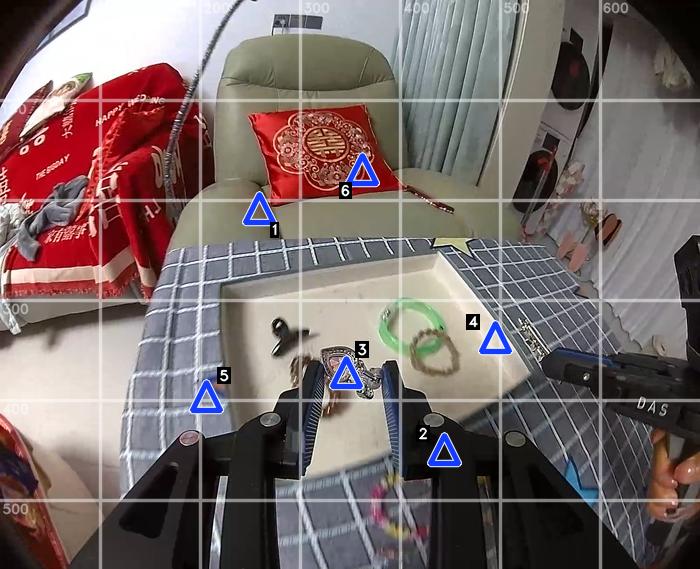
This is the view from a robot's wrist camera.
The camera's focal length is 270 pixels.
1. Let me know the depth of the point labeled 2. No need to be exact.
6 centimetres
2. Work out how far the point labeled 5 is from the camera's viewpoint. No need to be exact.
22 centimetres
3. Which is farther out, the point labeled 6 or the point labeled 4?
the point labeled 6
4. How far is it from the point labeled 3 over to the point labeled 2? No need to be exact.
8 centimetres
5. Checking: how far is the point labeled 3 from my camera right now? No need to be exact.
13 centimetres
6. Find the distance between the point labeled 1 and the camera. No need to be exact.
62 centimetres
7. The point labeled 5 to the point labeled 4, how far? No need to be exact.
32 centimetres
